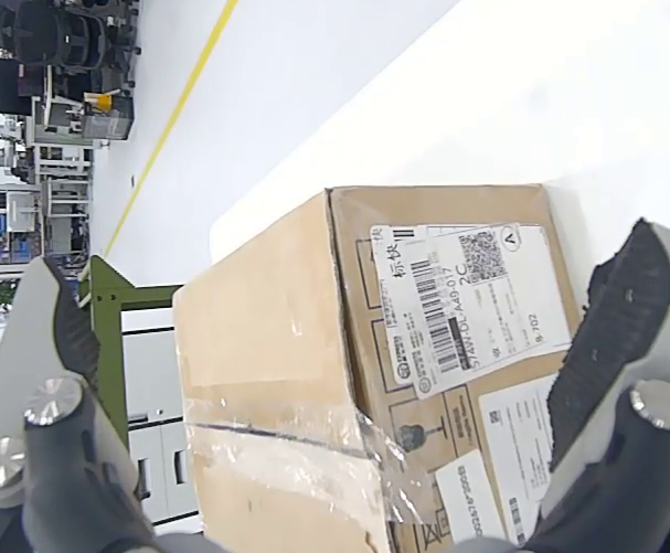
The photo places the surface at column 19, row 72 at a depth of 11.6 ft.
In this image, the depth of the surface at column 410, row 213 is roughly 0.8 ft.
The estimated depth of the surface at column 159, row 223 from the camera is 11.4 ft.
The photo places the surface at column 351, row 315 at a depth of 0.8 ft.
